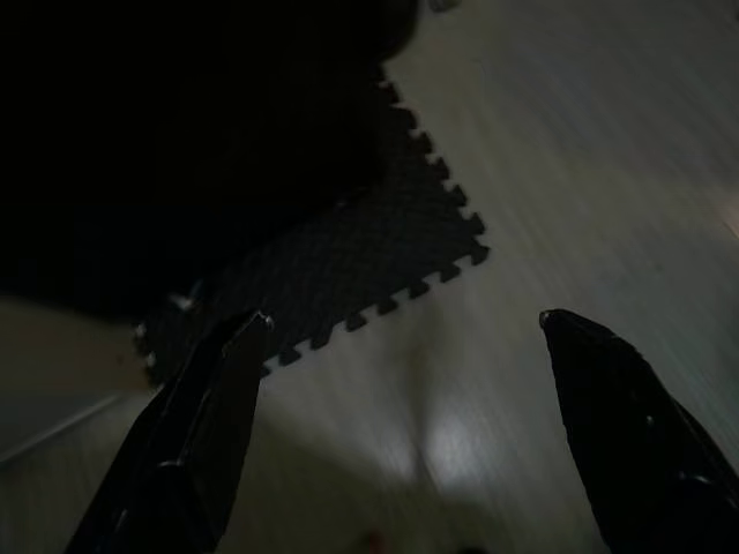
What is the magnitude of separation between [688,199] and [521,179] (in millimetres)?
253

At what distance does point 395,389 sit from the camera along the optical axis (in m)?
0.70

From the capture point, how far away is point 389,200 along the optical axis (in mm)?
766

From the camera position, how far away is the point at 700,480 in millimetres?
65

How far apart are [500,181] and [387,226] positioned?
19.9 cm

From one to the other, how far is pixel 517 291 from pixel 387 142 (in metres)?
0.33

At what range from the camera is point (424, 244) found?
0.74 metres

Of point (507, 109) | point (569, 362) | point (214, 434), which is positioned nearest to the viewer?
point (214, 434)

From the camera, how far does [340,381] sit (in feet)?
2.36

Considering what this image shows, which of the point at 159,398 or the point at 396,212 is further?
the point at 396,212

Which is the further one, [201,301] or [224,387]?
[201,301]

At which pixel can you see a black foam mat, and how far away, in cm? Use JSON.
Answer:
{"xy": [359, 260], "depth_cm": 74.9}

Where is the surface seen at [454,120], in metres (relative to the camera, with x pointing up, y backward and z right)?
(0.270, -0.809, 0.139)

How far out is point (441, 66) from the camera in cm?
84.9

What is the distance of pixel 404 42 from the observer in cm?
86.3

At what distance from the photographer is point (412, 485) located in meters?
0.67

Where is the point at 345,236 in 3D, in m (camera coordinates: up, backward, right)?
(0.066, -0.762, -0.045)

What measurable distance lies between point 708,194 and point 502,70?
0.39 metres
